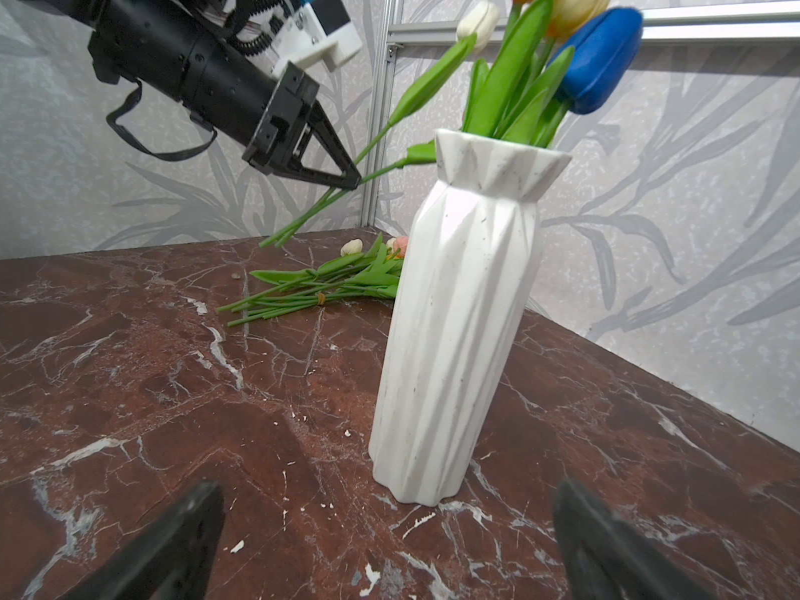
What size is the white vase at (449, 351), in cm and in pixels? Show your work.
True size ≈ 23.5 cm
Edge pixels: (410, 502), (504, 142)
Size in the image = √((504 - 410)² + (502 - 142)²) = 372 px
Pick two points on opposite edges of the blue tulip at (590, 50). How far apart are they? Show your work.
True size ≈ 3.0 cm
Edge pixels: (570, 37), (623, 73)
Size in the image = √((623 - 570)² + (73 - 37)²) = 64 px
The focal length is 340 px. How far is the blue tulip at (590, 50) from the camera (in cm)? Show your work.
Depth = focal length × true size / size in the image = 340 × 3.0 / 64 = 15.9 cm
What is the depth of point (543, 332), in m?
0.53
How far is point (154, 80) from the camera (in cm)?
24.5
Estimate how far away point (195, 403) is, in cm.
31.0
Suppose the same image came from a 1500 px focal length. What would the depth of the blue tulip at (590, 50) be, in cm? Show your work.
Depth = focal length × true size / size in the image = 1500 × 3.0 / 64 = 70.3 cm
